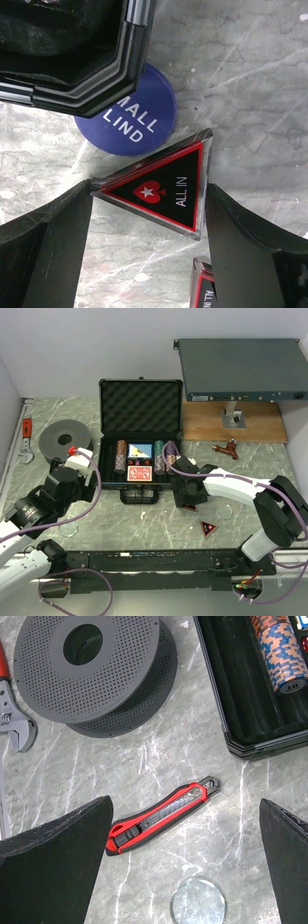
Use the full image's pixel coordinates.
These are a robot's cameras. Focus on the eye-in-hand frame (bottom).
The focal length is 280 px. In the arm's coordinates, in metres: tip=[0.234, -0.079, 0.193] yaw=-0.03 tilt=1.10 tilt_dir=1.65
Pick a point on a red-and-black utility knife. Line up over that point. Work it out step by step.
Red-and-black utility knife: pixel (159, 816)
Going straight down, the gripper lands at: (224, 817)
Error right in the image ~ -0.075 m
Error up in the image ~ 0.001 m
Image right, in the arm's axes = (cos(yaw), sin(yaw)) = (cos(-0.03), sin(-0.03)) = (1.000, -0.030)
Image up, in the arm's axes = (-sin(yaw), cos(yaw)) = (0.030, 1.000)
Move = error right * image right + error up * image up = -0.075 * (1.000, -0.030) + 0.001 * (0.030, 1.000) = (-0.075, 0.003) m
Goal = tip + move = (0.234, -0.079) + (-0.075, 0.003) = (0.159, -0.076) m
Length of the move = sqrt((-0.075)**2 + 0.003**2) = 0.075 m
Lined up before moving (within 0.02 m)? 0.075 >= 0.02, so no
